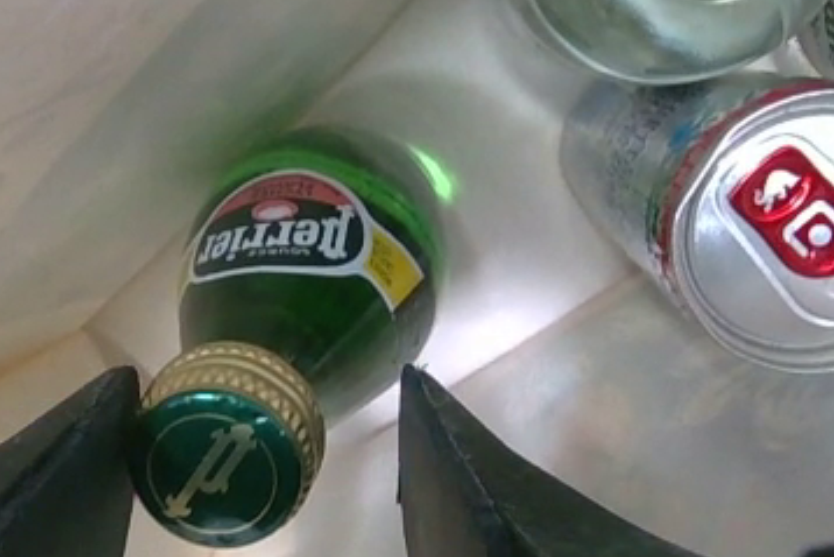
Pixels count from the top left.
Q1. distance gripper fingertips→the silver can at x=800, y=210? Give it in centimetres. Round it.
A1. 10 cm

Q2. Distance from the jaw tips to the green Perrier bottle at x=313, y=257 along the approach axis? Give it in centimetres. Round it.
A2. 3 cm

